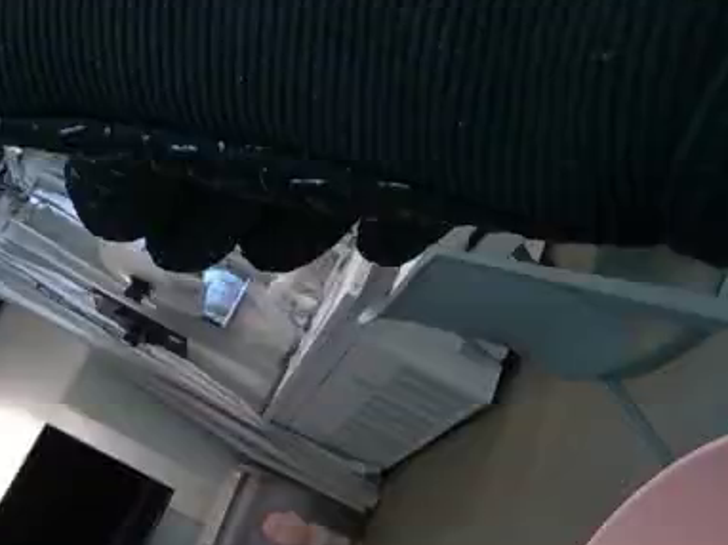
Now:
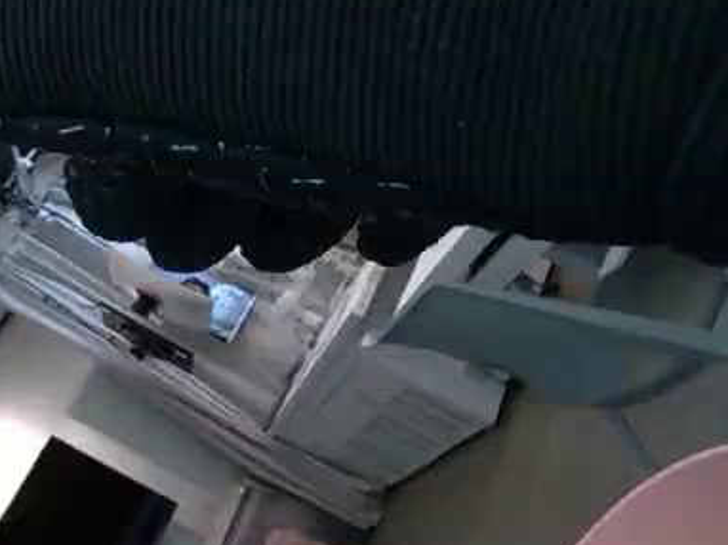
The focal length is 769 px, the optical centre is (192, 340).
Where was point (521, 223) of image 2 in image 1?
on the gripper
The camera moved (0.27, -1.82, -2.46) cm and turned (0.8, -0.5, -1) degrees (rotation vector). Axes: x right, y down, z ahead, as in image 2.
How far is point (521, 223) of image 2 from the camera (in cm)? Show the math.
Match in image 1: it moves with the camera, so can't triangulate
Depth by eye ~ 7.1 cm
